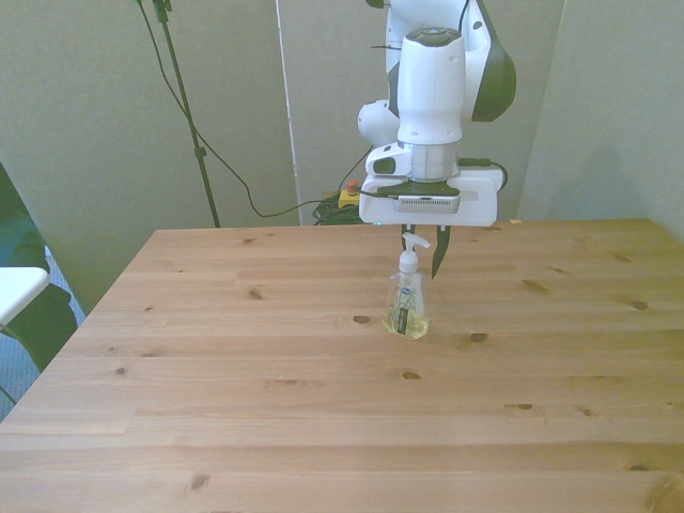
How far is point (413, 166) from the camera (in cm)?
55.8
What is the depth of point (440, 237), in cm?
63.1
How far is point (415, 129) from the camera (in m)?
0.54
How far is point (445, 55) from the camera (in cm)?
49.3
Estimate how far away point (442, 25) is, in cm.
70.0
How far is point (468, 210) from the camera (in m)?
0.59
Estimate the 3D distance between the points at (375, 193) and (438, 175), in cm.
9.7
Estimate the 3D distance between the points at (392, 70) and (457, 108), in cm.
12.3
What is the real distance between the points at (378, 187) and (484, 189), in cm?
14.6
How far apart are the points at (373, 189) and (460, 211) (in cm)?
12.7
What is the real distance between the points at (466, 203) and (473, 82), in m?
0.16
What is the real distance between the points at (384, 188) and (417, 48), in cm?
18.6
